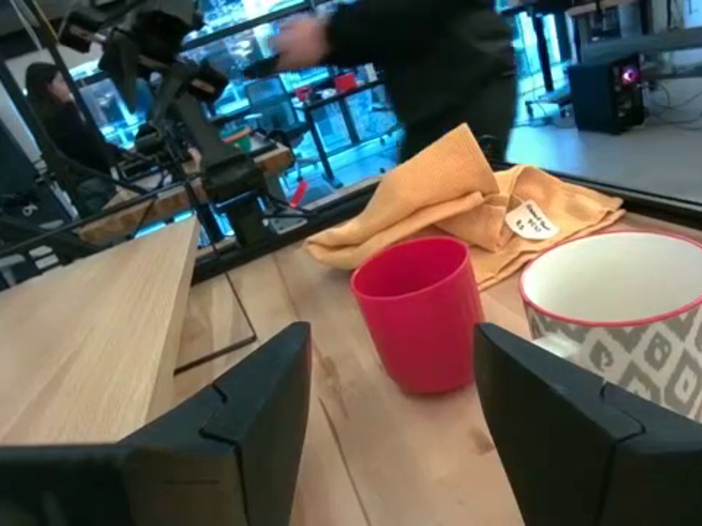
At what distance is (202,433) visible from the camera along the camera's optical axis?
0.06 m

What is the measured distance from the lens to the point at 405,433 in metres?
0.32

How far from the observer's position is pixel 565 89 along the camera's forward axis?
3462 millimetres

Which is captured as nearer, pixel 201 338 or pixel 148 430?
pixel 148 430

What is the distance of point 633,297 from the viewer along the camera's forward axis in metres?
0.24

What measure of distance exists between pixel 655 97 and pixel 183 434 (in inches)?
150.64

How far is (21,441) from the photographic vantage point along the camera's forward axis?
18.1cm

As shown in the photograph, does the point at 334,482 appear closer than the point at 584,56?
Yes

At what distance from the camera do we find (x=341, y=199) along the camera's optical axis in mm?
830

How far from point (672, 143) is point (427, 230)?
271.6cm

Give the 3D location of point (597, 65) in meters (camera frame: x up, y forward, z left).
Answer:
(1.220, 2.869, -1.518)

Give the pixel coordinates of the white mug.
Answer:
[625,313]

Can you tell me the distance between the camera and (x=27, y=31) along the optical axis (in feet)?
11.34

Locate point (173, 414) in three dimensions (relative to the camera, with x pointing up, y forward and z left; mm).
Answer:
(-20, 63, 24)

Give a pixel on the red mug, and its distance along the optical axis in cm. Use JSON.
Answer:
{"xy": [420, 313], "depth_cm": 30.1}

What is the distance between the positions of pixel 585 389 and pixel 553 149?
3.41 m

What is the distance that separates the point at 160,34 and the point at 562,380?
1.969 feet

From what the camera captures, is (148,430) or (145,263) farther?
(145,263)

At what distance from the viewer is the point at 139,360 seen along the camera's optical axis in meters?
0.21
